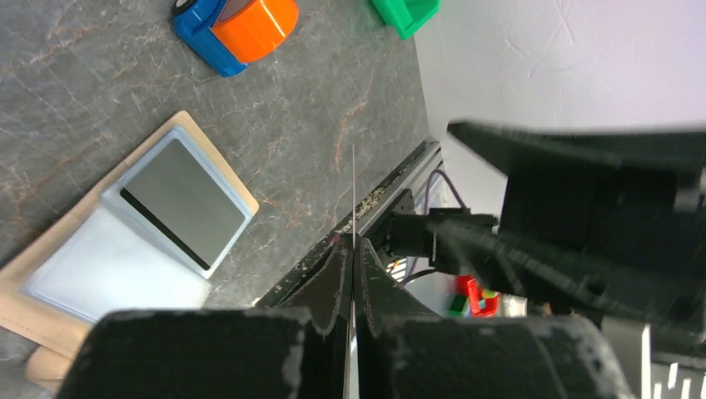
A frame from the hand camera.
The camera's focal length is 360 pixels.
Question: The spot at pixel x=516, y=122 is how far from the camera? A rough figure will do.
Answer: Approx. 67 cm

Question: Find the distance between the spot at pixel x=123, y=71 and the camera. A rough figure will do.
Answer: Approx. 23 cm

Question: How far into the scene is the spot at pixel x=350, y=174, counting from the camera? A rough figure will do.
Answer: Approx. 46 cm

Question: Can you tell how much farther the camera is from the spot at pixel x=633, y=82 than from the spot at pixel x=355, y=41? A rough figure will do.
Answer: Approx. 9 cm

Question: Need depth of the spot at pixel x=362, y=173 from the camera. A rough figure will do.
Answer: Approx. 49 cm

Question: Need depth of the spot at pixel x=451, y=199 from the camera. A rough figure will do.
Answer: Approx. 81 cm

